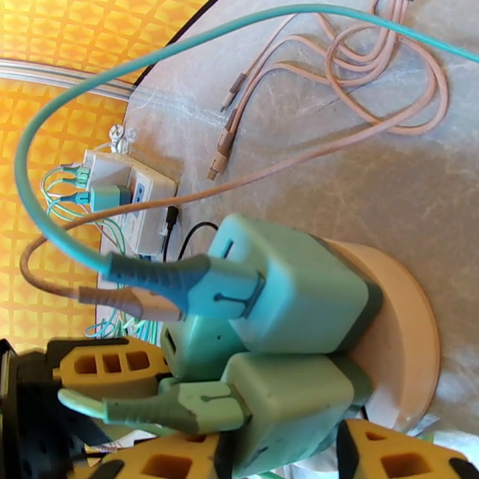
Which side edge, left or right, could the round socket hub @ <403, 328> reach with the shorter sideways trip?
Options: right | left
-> right
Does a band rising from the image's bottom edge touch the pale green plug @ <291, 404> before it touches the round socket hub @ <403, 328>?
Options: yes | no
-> yes
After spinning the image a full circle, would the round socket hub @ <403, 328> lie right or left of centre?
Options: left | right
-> right
